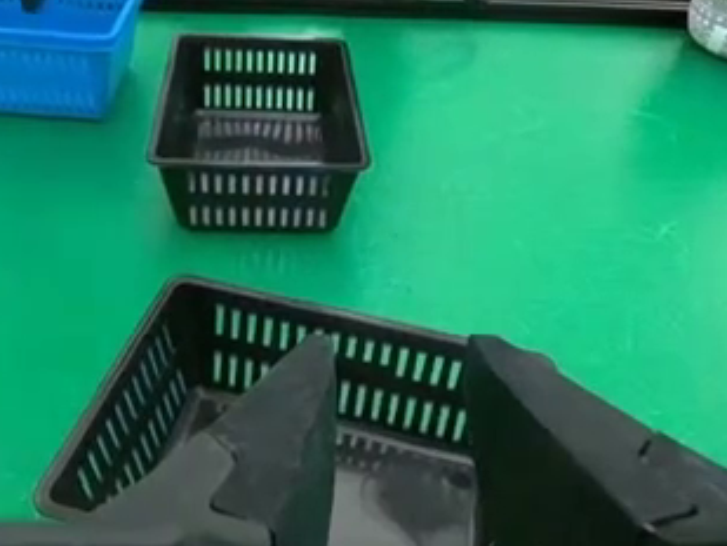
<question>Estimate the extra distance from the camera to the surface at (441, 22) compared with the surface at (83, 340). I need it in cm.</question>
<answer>31.6</answer>
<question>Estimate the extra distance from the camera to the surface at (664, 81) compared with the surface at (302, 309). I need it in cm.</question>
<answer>30.5</answer>
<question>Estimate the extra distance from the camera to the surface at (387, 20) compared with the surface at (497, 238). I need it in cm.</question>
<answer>22.0</answer>
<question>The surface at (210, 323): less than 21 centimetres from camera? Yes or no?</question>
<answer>no</answer>
